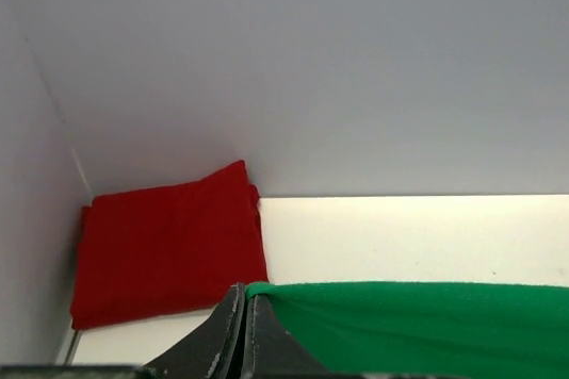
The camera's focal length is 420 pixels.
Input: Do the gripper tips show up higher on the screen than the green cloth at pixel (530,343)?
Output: yes
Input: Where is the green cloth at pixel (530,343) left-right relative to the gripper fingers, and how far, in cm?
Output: right by 9.6
